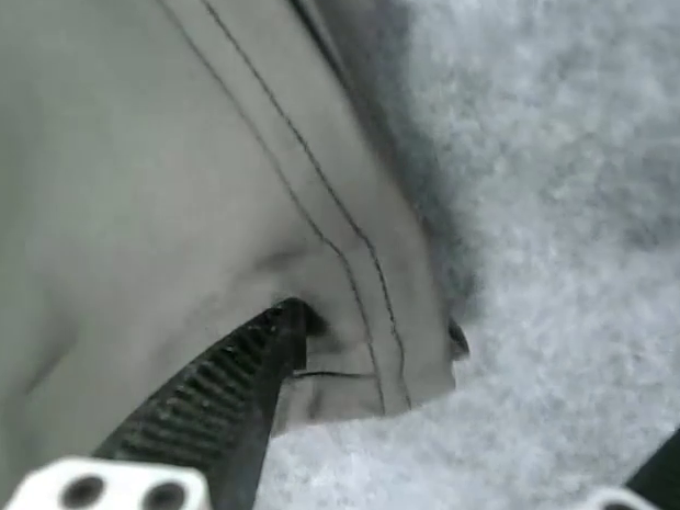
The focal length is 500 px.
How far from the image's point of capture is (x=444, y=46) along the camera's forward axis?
108 millimetres

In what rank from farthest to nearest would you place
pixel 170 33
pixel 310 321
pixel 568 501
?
pixel 568 501, pixel 310 321, pixel 170 33

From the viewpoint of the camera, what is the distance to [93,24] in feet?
0.341

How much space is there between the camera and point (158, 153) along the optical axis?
11.4 centimetres

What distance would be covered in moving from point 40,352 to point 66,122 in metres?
0.074

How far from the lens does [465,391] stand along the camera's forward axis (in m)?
0.144

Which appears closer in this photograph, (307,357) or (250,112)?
(250,112)

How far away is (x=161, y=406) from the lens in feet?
0.292

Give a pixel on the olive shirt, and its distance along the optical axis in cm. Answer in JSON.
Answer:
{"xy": [156, 190], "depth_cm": 11.8}

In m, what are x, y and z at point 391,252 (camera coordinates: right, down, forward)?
(0.012, -0.001, 0.116)

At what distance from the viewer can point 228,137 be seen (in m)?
0.111

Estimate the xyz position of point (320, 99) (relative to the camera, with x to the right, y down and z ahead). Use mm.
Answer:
(-4, -32, 103)

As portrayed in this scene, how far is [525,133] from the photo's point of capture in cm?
11.3

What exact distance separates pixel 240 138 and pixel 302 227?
2.4cm

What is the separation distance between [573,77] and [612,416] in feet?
0.312

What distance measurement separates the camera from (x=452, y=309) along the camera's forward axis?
0.133 meters

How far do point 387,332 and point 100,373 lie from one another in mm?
88

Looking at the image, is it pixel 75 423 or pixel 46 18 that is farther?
pixel 75 423
